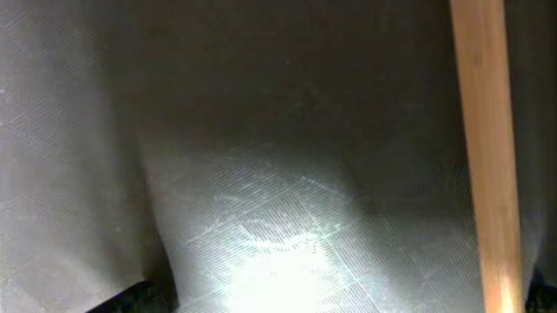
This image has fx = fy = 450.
Looking through the camera, the spot at pixel (x=179, y=187) is about 88 mm away.
Seen from the camera, the spot at pixel (x=399, y=112) lies at a depth of 76 mm.
The spot at pixel (x=509, y=60) is at a depth of 70 mm.
Judging by eye, the spot at pixel (x=257, y=211) is 88 mm from the camera.
Judging by eye, the spot at pixel (x=126, y=119) is 84 mm from the camera.
The estimated depth of the spot at pixel (x=340, y=276) from the camera is 91 mm.
From where the picture was taken, the spot at pixel (x=42, y=119) is about 87 mm away.
The estimated distance from the spot at pixel (x=509, y=60) to the spot at pixel (x=257, y=211) is 53 mm.
